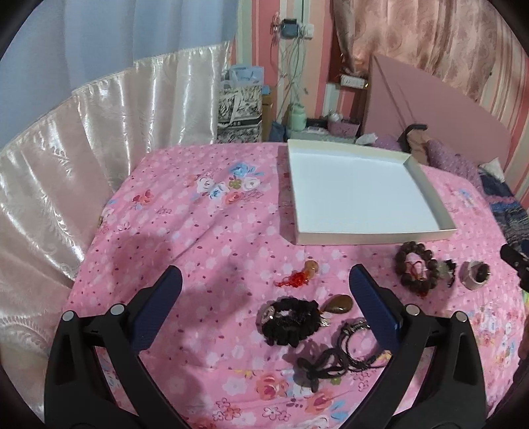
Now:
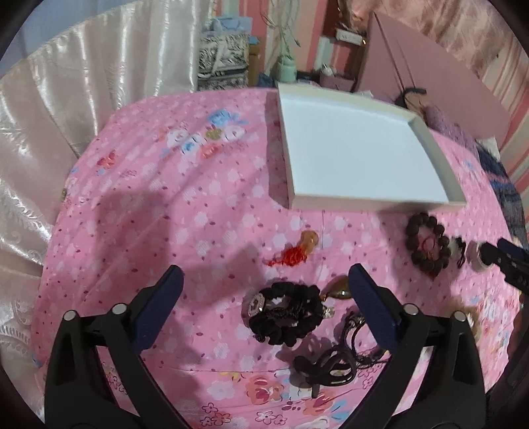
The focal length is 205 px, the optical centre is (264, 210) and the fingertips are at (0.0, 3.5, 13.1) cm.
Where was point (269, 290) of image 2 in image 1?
[278, 304]
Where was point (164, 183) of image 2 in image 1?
[195, 221]
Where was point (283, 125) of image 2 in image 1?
[291, 176]
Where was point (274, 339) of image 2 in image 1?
[281, 339]
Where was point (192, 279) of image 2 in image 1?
[218, 295]
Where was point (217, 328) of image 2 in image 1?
[236, 333]
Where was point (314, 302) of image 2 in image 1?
[313, 313]
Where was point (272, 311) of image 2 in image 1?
[280, 318]
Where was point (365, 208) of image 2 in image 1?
[358, 242]
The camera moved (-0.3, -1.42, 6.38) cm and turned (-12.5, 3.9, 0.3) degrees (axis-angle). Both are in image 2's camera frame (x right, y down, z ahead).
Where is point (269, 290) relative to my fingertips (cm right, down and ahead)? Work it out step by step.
Match in image 1: (278, 304)
Lens distortion: too large to triangulate
Estimated depth ~ 17.5 cm
Right of the camera ~ 0.5 cm
Down from the camera ~ 7.2 cm
From the fingertips = (right, down, depth) - fingertips = (0.5, 7.2, 17.5) - (0.0, 3.5, 13.1) = (0.5, 3.7, 4.4) cm
Is that point where the fingertips would close? no
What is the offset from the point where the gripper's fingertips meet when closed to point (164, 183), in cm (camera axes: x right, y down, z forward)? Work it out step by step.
Match in image 1: (195, 221)
Lens distortion: too large to triangulate
Estimated depth ~ 22.5 cm
Right of the camera ~ -12.1 cm
Down from the camera ~ -3.3 cm
From the fingertips = (right, down, depth) - fingertips = (-12.1, -3.3, 22.5) - (0.0, 3.5, 13.1) = (-12.1, -6.8, 9.4) cm
Is that point where the fingertips would close? no
